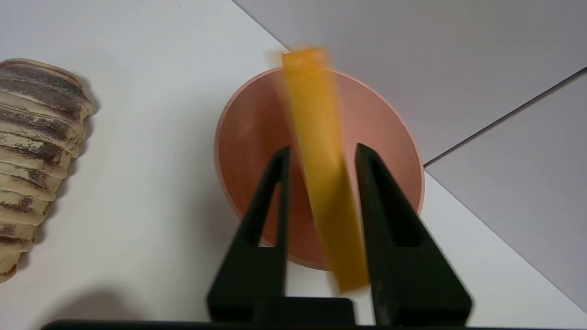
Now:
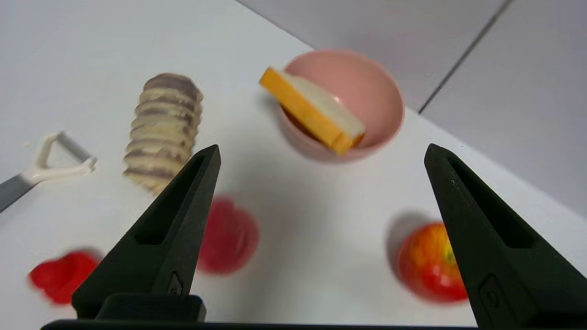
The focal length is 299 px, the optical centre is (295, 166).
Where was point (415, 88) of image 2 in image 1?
[432, 135]
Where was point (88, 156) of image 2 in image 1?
out of view
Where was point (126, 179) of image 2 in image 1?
out of view
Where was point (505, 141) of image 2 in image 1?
[543, 230]
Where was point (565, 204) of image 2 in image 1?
out of view
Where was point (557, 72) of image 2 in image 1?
out of view
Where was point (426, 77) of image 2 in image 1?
[454, 125]
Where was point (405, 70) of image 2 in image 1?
[424, 108]
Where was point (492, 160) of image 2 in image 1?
[513, 243]
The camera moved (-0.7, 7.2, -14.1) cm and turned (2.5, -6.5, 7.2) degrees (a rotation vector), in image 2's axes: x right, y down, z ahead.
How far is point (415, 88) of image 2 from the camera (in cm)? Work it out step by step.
In image 1: (432, 135)
Lens distortion: small
With the camera's turn undone = (432, 135) rotated by (-2.5, 6.5, -7.2) degrees = (470, 127)
Disparity in x = 470 - 415 = 55 px
Pixels from centre = 470 - 295 = 175 px
Depth = (focal length * move right - pixels from centre * move ahead) / disparity = (299 * (-0.7) - 175 * (-14.1)) / 55 = (-209.3 - (-2467.5)) / 55 = 2258.2 / 55 = 41.1 cm
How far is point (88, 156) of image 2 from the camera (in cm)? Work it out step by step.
In image 1: out of view, so can't triangulate
Depth ≈ 35.0 cm
